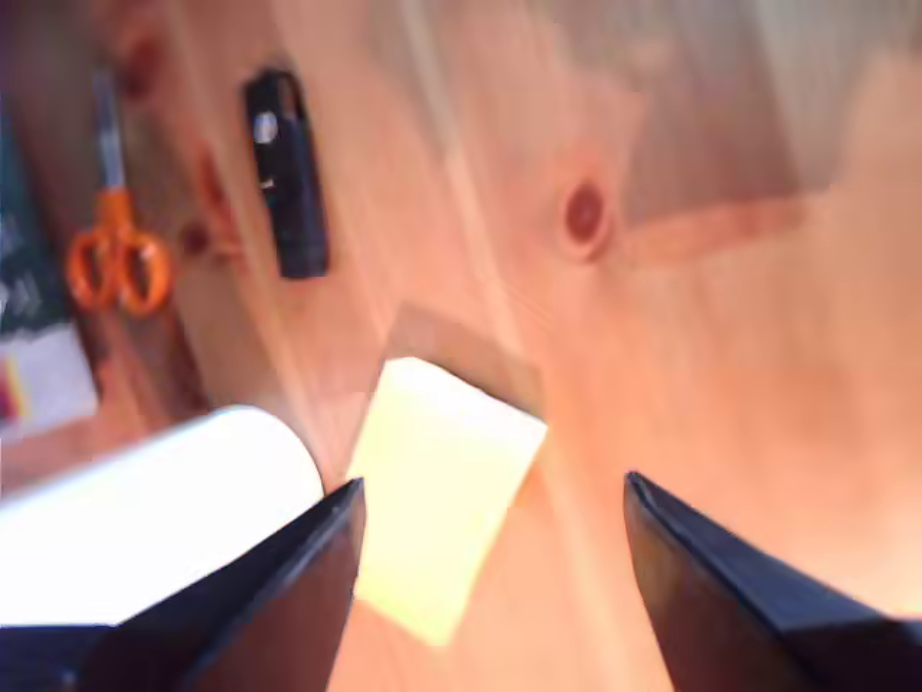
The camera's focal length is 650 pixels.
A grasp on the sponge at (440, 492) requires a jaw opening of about 2 in.
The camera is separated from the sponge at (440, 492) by 8 in.
